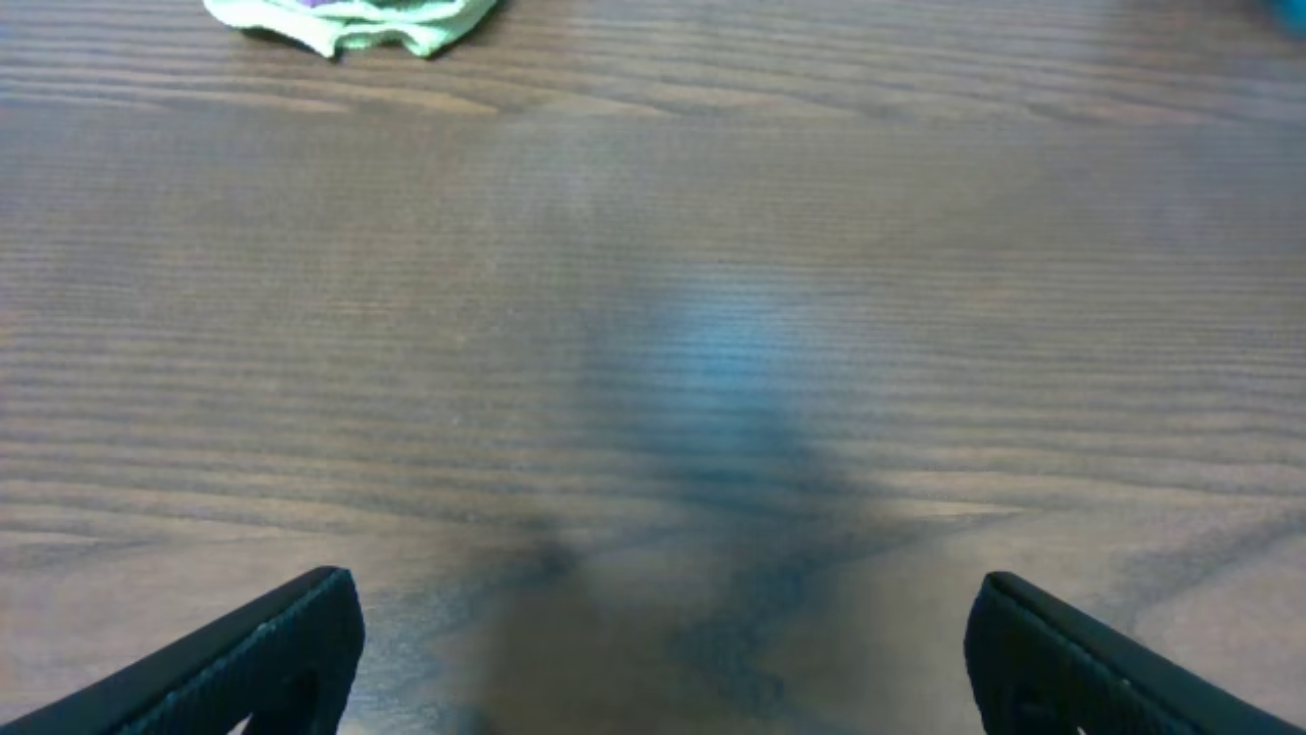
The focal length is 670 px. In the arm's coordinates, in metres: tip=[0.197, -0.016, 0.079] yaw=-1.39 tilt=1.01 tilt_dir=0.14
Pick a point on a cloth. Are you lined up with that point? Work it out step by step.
Cloth: at (423, 31)
Going straight down, the gripper lands at: (632, 680)
Error right in the picture ≈ -0.097 m
Error up in the picture ≈ 0.249 m
Picture right, in the arm's axes = (cos(yaw), sin(yaw)) = (cos(-1.39), sin(-1.39)) = (0.180, -0.984)
Picture up, in the arm's axes = (-sin(yaw), cos(yaw)) = (0.984, 0.180)
Move = error right · picture right + error up · picture up = -0.097 · (0.180, -0.984) + 0.249 · (0.984, 0.180) = (0.228, 0.140) m
Goal = tip + move = (0.197, -0.016) + (0.228, 0.140) = (0.425, 0.124) m
Distance to move = √(0.228² + 0.140²) = 0.268 m
Lined up (within 0.02 m)? 0.268 ≥ 0.02, so no
